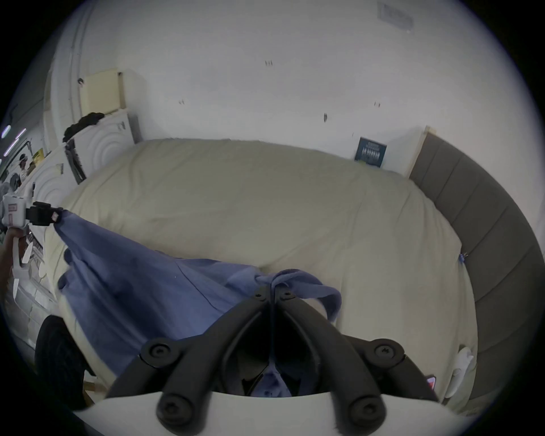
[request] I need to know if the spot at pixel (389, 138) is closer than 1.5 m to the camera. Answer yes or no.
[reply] Yes.
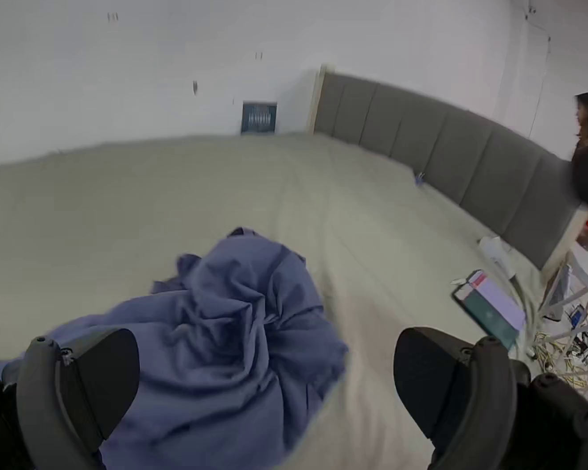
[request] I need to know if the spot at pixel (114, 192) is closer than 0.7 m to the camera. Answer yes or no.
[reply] Yes.
